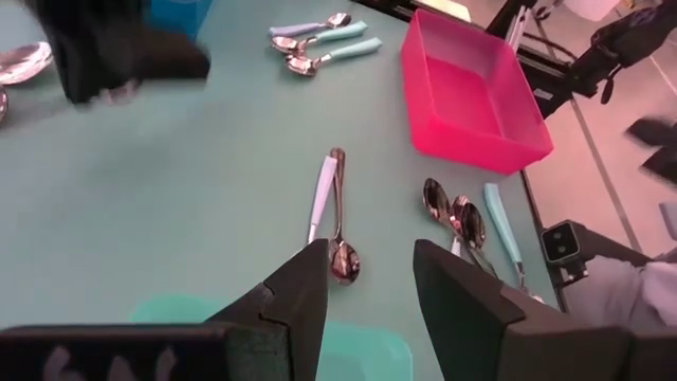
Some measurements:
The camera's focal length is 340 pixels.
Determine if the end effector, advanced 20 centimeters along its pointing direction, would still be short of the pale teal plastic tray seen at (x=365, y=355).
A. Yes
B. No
B
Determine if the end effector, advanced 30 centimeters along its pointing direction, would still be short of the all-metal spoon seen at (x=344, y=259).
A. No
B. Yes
A
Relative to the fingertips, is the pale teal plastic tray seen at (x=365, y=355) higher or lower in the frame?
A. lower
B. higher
A
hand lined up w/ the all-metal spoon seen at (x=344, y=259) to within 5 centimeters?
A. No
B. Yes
A
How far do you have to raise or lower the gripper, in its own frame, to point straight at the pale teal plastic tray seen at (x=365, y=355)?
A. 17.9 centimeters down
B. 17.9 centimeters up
A
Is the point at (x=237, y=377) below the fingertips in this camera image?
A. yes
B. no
A
